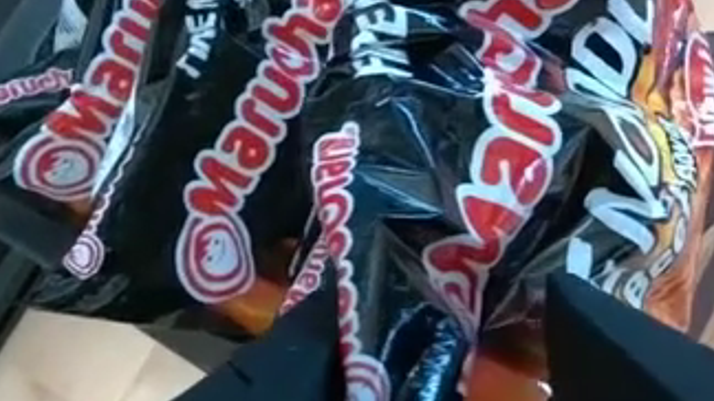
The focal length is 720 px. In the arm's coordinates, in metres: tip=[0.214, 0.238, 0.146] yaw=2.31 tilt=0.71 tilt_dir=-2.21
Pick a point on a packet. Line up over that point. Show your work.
Packet: at (514, 109)
Spot straight below the gripper: (451, 308)
Error right in the picture ≈ 0.011 m
Error up in the picture ≈ 0.024 m
Picture right, in the arm's axes = (cos(yaw), sin(yaw)) = (cos(2.31), sin(2.31)) = (-0.674, 0.739)
Picture up, in the arm's axes = (-sin(yaw), cos(yaw)) = (-0.739, -0.674)
Move = error right × picture right + error up × picture up = 0.011 × (-0.674, 0.739) + 0.024 × (-0.739, -0.674) = (-0.025, -0.008) m
New position = tip + move = (0.214, 0.238) + (-0.025, -0.008) = (0.189, 0.230) m
Length of the move = √((-0.025)² + (-0.008)²) = 0.026 m
Lined up before moving (within 0.02 m)? 0.026 ≥ 0.02, so no
